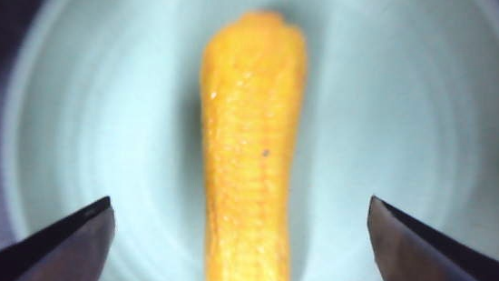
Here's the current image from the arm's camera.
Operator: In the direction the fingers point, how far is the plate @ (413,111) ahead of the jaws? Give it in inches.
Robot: 2.0 inches forward.
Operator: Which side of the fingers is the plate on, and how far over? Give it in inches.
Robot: Approximately 2.9 inches right.
